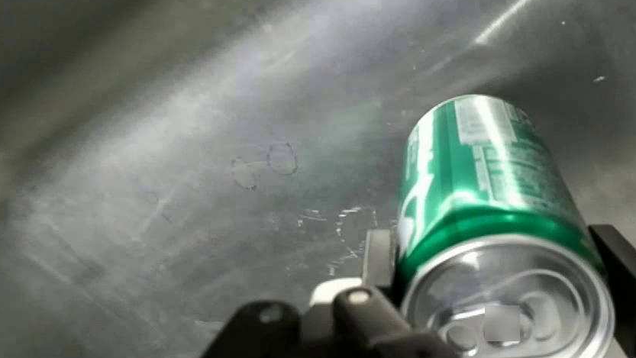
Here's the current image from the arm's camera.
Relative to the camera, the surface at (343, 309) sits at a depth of 11.6 centimeters.
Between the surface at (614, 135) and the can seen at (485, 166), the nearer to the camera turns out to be the can seen at (485, 166).
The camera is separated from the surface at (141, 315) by 34.1 centimeters.
